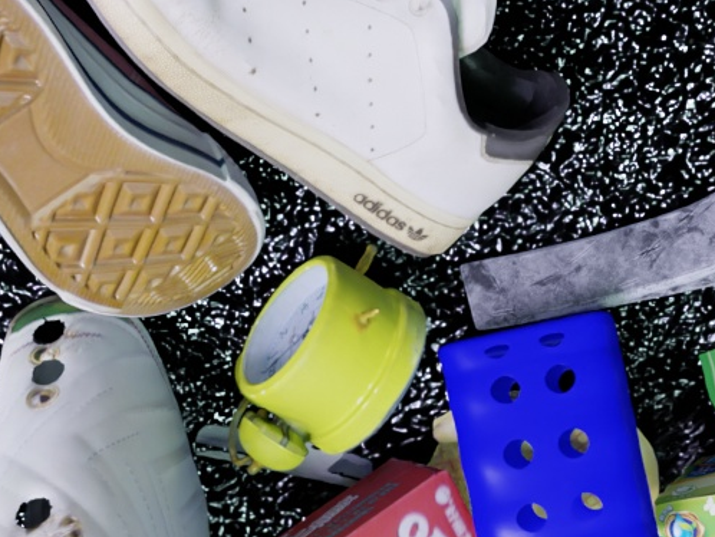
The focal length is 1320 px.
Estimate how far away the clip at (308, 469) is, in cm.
69.0
